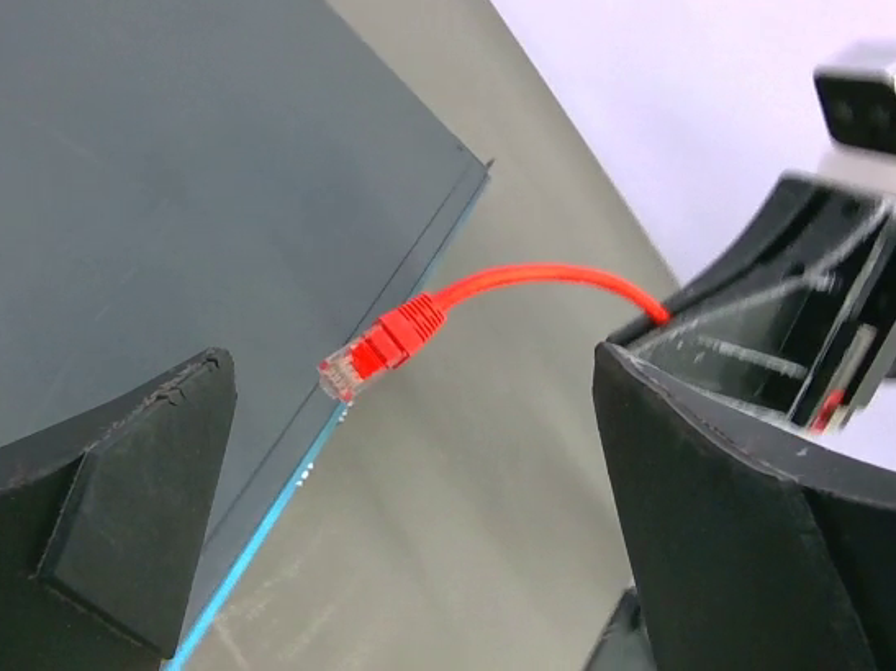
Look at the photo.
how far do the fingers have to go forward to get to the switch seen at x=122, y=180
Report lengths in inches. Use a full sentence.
In the gripper's forward direction, the gap from the tips to the switch seen at x=122, y=180 measures 6.3 in.

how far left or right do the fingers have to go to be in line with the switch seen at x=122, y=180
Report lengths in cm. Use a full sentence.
The horizontal offset in the image from the tool tip to the switch seen at x=122, y=180 is 14.4 cm left.

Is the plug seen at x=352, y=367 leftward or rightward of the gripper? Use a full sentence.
To bring the tool in line with the plug seen at x=352, y=367, nudge it left.

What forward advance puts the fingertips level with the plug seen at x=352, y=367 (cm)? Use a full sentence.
The approach depth from the fingertips to the plug seen at x=352, y=367 is about 0.9 cm.

